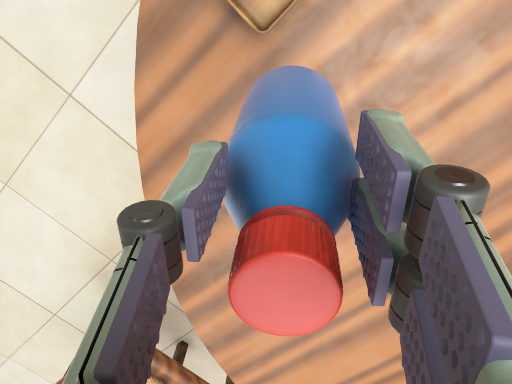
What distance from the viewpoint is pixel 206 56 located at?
1.160 feet

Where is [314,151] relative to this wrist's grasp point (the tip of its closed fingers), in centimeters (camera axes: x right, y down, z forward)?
(1.0, -1.3, 0.9)

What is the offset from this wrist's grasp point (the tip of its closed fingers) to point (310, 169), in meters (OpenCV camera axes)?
(0.007, -0.007, 0.003)

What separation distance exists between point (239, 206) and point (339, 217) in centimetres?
3.6

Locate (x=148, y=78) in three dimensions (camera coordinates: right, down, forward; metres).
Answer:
(-0.102, -0.108, 0.369)

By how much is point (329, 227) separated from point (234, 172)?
45mm

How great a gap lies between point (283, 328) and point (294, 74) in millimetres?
140

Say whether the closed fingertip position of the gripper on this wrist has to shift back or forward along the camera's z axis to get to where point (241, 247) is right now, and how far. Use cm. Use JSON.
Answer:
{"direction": "back", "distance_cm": 1.8}

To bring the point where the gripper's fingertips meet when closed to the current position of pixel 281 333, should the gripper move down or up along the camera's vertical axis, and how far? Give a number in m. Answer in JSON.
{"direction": "down", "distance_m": 0.043}

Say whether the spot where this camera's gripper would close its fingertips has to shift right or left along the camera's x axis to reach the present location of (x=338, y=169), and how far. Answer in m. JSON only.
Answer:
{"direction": "right", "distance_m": 0.019}

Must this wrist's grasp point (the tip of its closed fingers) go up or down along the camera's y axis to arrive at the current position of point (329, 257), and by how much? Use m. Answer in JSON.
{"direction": "down", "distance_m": 0.019}

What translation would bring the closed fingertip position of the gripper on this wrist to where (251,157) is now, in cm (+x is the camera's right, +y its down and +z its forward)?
(-1.3, -1.1, 1.2)

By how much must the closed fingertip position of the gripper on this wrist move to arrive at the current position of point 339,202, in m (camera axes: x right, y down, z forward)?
(0.018, 0.005, 0.007)

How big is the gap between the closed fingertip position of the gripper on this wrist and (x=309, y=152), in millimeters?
17

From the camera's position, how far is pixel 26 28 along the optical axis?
1.08 meters

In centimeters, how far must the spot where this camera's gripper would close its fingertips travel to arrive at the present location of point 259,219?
1.7

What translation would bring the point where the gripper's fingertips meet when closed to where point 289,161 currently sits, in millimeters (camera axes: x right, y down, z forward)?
(0, -9, 4)

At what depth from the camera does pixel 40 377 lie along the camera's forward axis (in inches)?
75.06

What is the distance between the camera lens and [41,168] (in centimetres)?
130.6

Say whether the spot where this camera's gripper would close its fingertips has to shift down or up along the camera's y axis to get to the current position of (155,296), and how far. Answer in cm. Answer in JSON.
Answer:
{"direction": "down", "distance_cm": 2.4}
